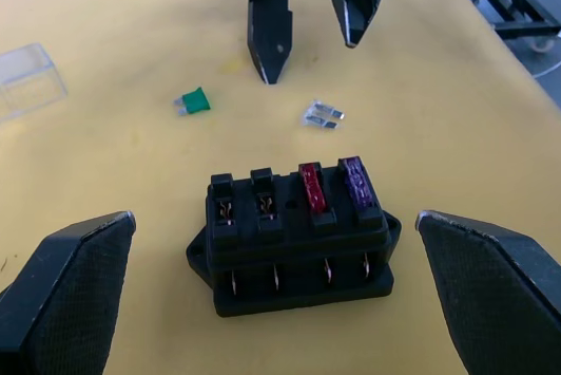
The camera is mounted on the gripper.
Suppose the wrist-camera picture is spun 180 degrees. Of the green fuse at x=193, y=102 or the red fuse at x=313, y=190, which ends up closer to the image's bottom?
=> The green fuse
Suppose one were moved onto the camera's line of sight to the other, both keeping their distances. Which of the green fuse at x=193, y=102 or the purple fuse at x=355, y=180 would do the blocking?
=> The purple fuse
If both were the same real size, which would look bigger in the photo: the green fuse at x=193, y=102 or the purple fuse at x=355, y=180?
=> The purple fuse
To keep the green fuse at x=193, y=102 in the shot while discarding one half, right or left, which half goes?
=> Right
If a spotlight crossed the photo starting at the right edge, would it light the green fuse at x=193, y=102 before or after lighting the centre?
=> After
